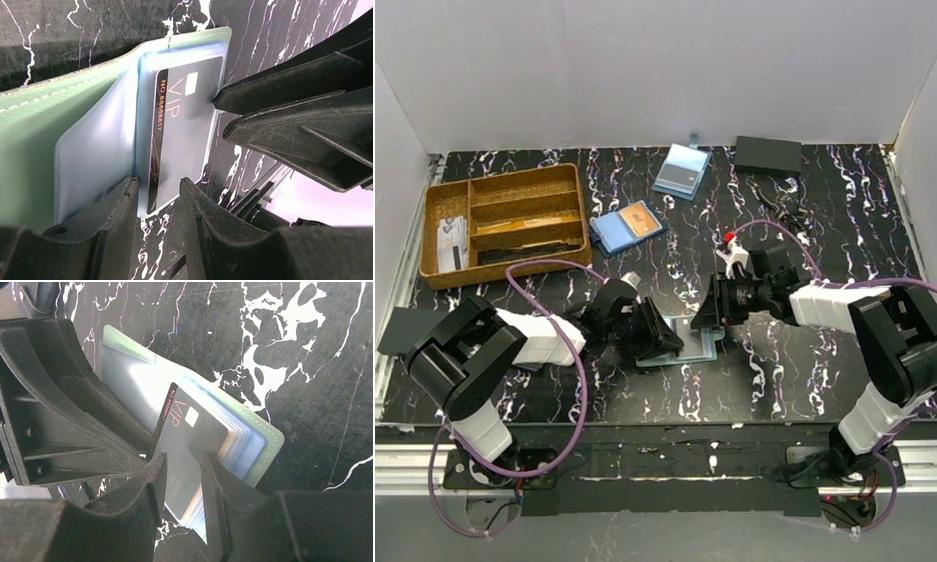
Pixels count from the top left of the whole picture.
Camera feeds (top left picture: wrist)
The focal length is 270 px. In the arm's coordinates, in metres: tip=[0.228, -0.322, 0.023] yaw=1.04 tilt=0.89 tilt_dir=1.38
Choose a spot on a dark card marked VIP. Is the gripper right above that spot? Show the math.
Dark card marked VIP: at (185, 129)
Going straight down, the gripper lands at: (156, 181)
Offset right in the image ≈ 0.022 m
Offset up in the image ≈ 0.026 m
Image right, in the arm's axes = (cos(yaw), sin(yaw)) = (cos(1.04), sin(1.04)) = (0.506, 0.862)
Image up, in the arm's axes = (-sin(yaw), cos(yaw)) = (-0.862, 0.506)
Move = offset right × image right + offset up × image up = 0.022 × (0.506, 0.862) + 0.026 × (-0.862, 0.506) = (-0.011, 0.032) m
Target = tip + move = (0.228, -0.322) + (-0.011, 0.032) = (0.217, -0.290) m
Distance to move = √((-0.011)² + 0.032²) = 0.034 m
Lined up (within 0.02 m)? 0.034 ≥ 0.02, so no
